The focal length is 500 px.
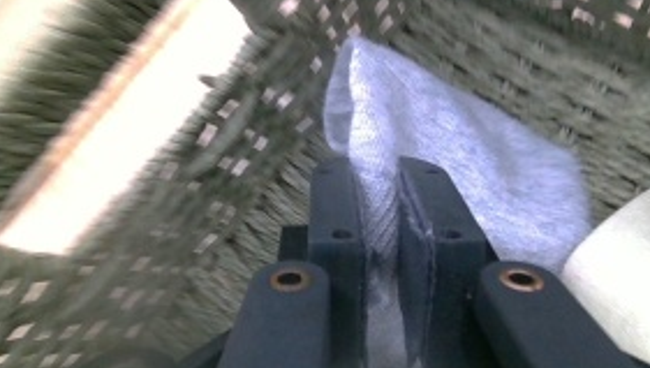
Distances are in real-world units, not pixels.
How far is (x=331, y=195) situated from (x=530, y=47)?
13.0 centimetres

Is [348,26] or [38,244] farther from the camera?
[348,26]

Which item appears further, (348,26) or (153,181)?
(348,26)

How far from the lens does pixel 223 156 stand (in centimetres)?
15.8

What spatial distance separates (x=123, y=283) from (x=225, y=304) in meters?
0.04

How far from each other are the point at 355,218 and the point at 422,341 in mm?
22

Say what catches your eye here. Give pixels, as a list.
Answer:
- grey sock (491,170)

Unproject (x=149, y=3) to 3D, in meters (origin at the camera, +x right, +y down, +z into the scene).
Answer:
(-0.038, -0.039, 0.107)

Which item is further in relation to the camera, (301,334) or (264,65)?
(264,65)

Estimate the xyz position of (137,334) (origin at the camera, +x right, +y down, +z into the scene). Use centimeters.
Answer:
(-6.8, 5.5, 18.5)

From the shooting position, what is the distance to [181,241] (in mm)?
169

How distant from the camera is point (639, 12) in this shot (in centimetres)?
15.9

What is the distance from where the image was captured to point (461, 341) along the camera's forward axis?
7.9cm

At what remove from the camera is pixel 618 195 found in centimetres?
16.1

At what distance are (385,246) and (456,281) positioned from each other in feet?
0.07

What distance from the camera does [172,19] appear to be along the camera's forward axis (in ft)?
0.38

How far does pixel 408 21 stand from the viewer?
201 millimetres

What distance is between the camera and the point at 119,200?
13.7 centimetres
